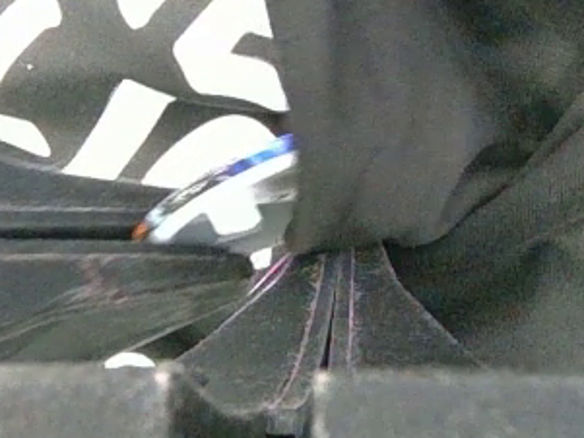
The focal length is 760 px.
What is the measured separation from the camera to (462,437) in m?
0.033

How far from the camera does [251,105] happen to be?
0.148m

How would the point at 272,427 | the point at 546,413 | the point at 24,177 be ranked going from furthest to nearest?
the point at 24,177 > the point at 272,427 > the point at 546,413

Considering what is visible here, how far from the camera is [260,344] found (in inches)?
3.52

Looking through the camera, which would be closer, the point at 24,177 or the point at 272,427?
the point at 272,427

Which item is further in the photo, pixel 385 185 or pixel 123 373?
pixel 385 185

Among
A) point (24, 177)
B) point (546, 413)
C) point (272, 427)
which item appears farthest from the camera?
point (24, 177)

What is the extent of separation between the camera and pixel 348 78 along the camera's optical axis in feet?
0.334

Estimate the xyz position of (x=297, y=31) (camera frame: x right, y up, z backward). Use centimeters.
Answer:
(0.1, 2.4, -9.8)

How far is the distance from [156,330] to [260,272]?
0.018m

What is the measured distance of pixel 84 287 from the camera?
97mm

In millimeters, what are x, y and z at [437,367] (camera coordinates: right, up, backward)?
(15, -15, -80)

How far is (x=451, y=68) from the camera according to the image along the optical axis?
115 mm

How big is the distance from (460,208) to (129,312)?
5.5 cm

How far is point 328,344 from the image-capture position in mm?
89

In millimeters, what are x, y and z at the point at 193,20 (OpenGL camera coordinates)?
(-19, 39, -147)

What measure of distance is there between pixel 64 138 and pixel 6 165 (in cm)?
8.1

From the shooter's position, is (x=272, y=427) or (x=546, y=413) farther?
(x=272, y=427)

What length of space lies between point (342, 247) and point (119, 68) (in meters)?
0.068

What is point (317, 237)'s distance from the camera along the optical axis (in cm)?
11.1

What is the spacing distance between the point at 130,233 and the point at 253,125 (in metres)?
0.052

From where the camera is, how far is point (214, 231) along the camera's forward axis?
112mm
